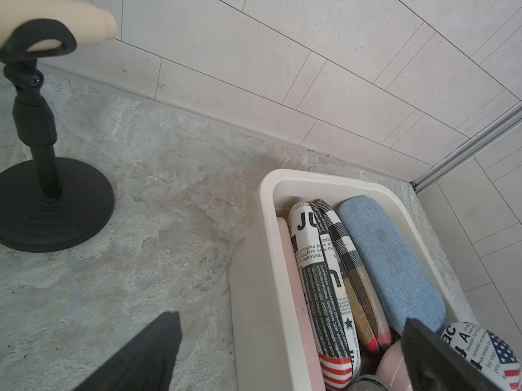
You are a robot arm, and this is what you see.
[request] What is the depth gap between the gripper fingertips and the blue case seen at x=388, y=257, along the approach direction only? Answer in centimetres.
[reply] Around 16.4 centimetres to go.
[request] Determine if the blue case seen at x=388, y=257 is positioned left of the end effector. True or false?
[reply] False
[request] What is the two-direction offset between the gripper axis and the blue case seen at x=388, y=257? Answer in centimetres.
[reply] Go 11.3 centimetres right and 12.8 centimetres down.
